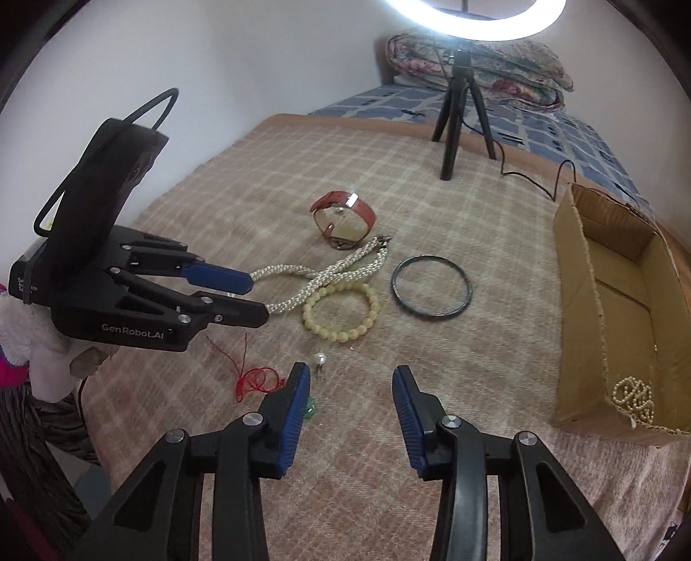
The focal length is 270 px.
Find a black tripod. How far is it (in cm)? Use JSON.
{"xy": [454, 108], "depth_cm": 27.5}
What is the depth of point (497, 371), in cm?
17.0
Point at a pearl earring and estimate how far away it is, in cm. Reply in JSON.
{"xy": [319, 358], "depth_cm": 19.3}
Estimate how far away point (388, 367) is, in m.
0.187
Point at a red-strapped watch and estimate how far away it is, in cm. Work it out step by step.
Location: (343, 215)
Opposite edges: (326, 193), (362, 243)
Span in the image = sqrt((362 - 326)**2 + (243 - 193)**2) = 62 px
True span ~ 5.9 cm
Depth = focal length * true span / span in the image = 270 * 5.9 / 62 = 25.7 cm
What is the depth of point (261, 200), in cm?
33.3
